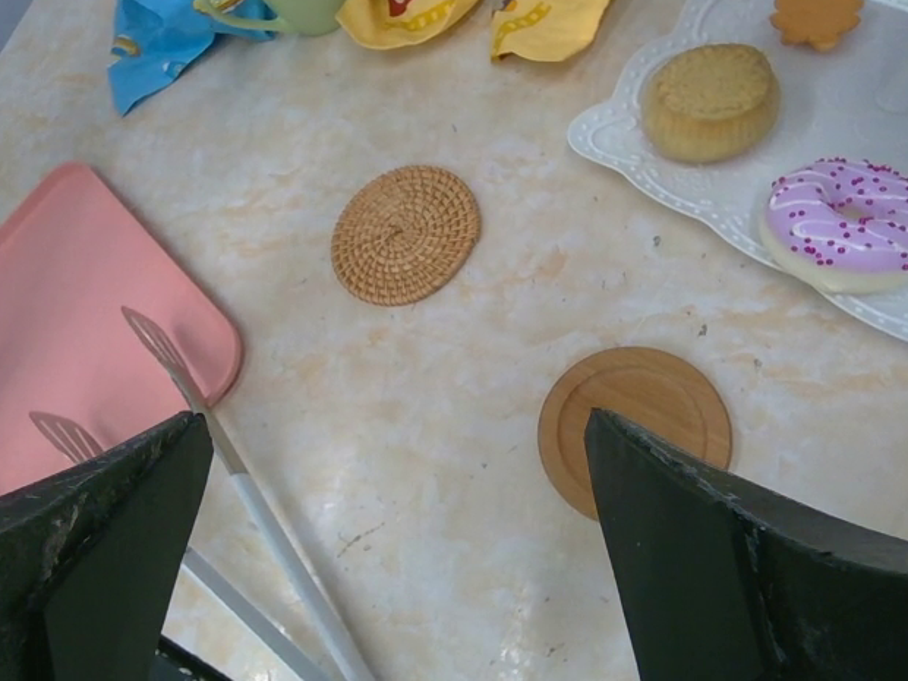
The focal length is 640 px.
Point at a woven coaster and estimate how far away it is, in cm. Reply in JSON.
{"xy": [410, 220], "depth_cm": 40.5}
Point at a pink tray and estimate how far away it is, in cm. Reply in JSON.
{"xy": [27, 344], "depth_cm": 49.9}
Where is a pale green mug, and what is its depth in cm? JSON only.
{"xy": [298, 10], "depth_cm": 47.9}
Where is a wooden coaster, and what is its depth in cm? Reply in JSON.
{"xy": [639, 381], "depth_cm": 31.6}
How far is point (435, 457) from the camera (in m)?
0.35
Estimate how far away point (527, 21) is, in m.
0.42
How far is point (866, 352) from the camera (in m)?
0.29
